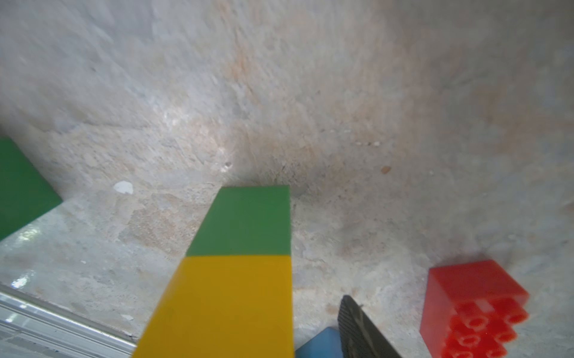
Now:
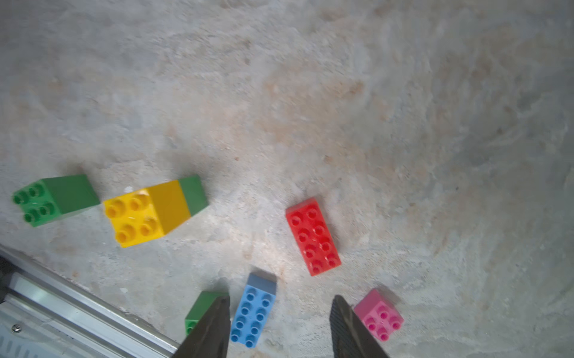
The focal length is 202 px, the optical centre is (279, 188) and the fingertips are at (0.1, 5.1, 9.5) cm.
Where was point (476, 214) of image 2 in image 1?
out of view
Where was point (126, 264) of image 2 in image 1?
[128, 292]
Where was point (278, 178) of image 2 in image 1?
[449, 222]
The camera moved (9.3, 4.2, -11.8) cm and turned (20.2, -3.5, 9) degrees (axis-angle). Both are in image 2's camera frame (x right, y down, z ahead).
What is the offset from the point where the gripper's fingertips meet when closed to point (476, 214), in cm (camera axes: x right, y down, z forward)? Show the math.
In image 1: out of view, so can't triangulate
Depth ≈ 19.9 cm
Right of the camera ≈ 19.5 cm
Down from the camera ≈ 2.4 cm
Offset = (right, down, depth) − fingertips = (19.5, 2.4, 19.9) − (0.1, 5.1, 9.5) = (19.4, -2.7, 10.4) cm
Would closing now pinch that exact spot? no
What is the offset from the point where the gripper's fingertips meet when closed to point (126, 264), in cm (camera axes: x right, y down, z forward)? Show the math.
In image 1: (128, 292)
Lens distortion: small
With the camera's turn undone = (128, 292) rotated by (-20.2, 3.5, -9) degrees = (130, 431)
Shift in y = 431 − 264 = 167 px
Pixels from centre = 431 − 188 = 243 px
Depth = (focal length × move down − pixels from centre × move ahead) / shift = (202 × 4.2 − 243 × (-11.8)) / 167 = (848.4 − (-2867.4)) / 167 = 3715.8 / 167 = 22.3 cm
Right of the camera ≈ -17.0 cm
Down from the camera ≈ 7.9 cm
Offset = (right, down, depth) − fingertips = (-17.0, 7.9, 22.3) − (0.1, 5.1, 9.5) = (-17.1, 2.8, 12.8) cm
Would closing now pinch that exact spot? no
